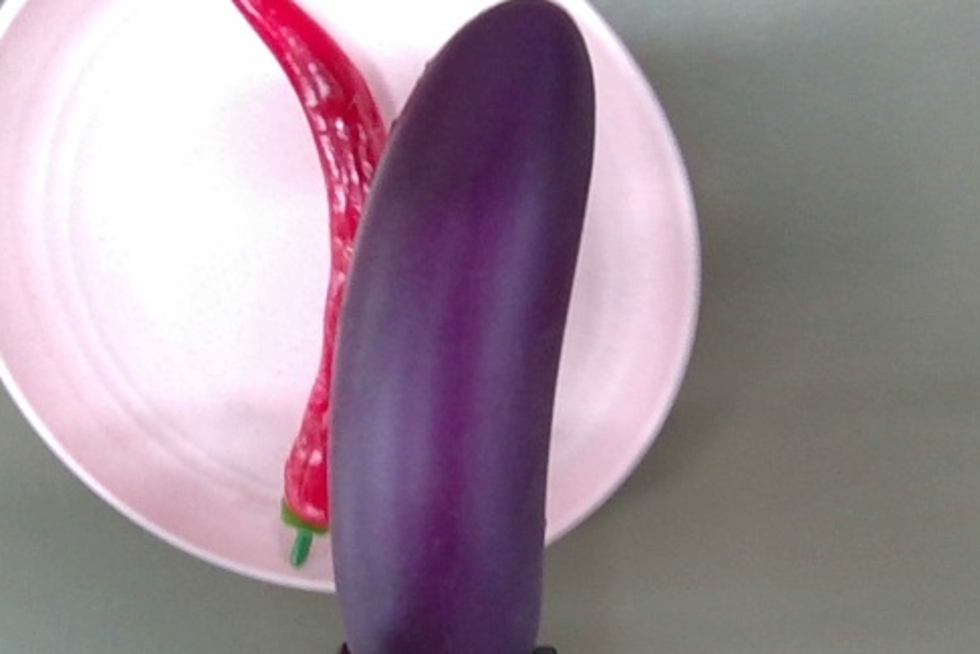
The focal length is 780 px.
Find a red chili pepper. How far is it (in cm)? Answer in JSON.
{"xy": [337, 103], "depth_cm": 20.3}
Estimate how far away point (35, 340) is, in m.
0.224
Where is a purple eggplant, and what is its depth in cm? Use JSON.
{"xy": [454, 315], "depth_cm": 11.5}
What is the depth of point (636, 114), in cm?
18.7
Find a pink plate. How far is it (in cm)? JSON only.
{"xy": [140, 204], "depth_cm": 21.8}
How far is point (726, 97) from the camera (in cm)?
20.7
